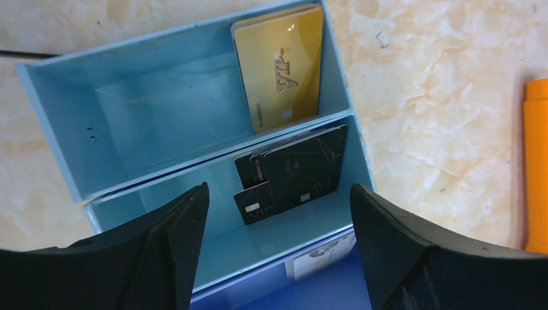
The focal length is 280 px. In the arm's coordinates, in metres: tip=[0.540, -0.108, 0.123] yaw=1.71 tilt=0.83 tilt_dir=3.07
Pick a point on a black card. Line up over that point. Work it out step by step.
Black card: pixel (254, 199)
Spot straight below the gripper: (263, 178)
Error right in the image ≈ -0.005 m
Error up in the image ≈ -0.020 m
Image right, in the arm's axes = (cos(yaw), sin(yaw)) = (cos(1.71), sin(1.71)) = (-0.139, 0.990)
Image up, in the arm's axes = (-sin(yaw), cos(yaw)) = (-0.990, -0.139)
Move = error right × image right + error up × image up = -0.005 × (-0.139, 0.990) + (-0.020) × (-0.990, -0.139) = (0.020, -0.002) m
Goal = tip + move = (0.540, -0.108) + (0.020, -0.002) = (0.560, -0.110) m
Length of the move = √(0.020² + (-0.002)²) = 0.02010 m
Already lined up (within 0.02 m)? 0.02010 ≥ 0.02, so no
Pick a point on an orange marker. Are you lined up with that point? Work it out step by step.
Orange marker: pixel (535, 106)
Spot straight below the gripper: (263, 178)
Error right in the image ≈ 0.283 m
Error up in the image ≈ 0.060 m
Image right, in the arm's axes = (cos(yaw), sin(yaw)) = (cos(1.71), sin(1.71)) = (-0.139, 0.990)
Image up, in the arm's axes = (-sin(yaw), cos(yaw)) = (-0.990, -0.139)
Move = error right × image right + error up × image up = 0.283 × (-0.139, 0.990) + 0.060 × (-0.990, -0.139) = (-0.099, 0.272) m
Goal = tip + move = (0.540, -0.108) + (-0.099, 0.272) = (0.441, 0.164) m
Length of the move = √((-0.099)² + 0.272²) = 0.289 m
Lined up (within 0.02 m)? 0.289 ≥ 0.02, so no
